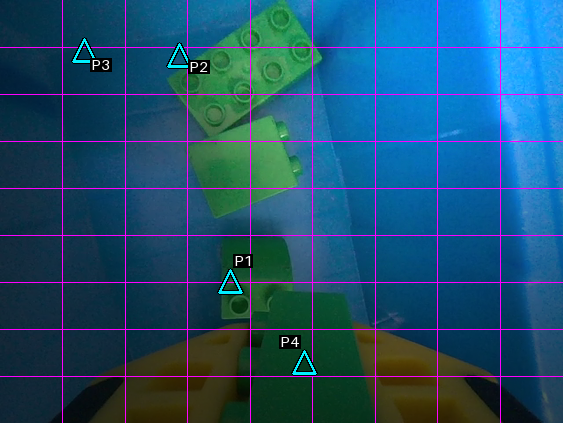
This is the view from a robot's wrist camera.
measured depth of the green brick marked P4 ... 2.4in
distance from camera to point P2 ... 6.4in
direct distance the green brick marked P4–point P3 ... 6.5in
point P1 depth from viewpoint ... 5.9in
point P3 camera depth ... 6.0in
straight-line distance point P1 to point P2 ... 4.2in
